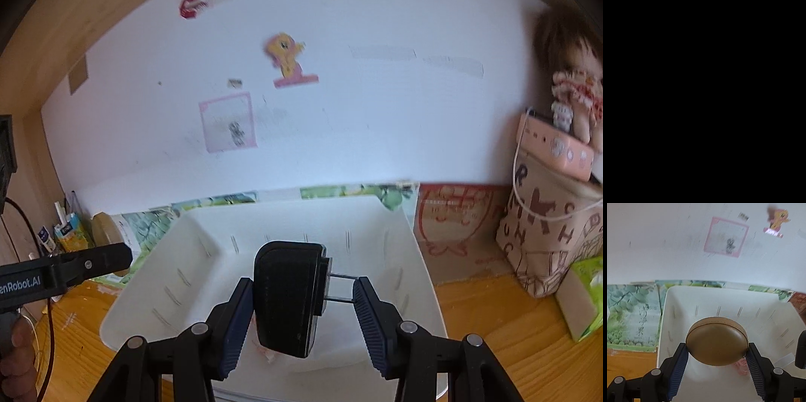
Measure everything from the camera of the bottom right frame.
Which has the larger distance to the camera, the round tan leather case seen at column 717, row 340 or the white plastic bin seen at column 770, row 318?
The white plastic bin
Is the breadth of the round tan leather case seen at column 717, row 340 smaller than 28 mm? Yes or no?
No
